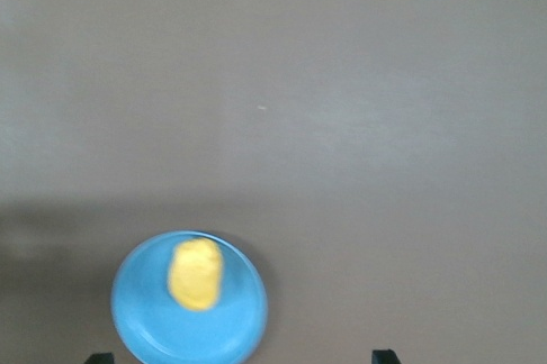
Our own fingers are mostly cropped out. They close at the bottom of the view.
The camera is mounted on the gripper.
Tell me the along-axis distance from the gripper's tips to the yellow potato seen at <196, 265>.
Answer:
35.8 cm.
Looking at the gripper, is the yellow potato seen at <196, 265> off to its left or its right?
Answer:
Left.
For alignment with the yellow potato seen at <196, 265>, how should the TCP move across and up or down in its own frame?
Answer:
7.8 cm left; 6.0 cm down.
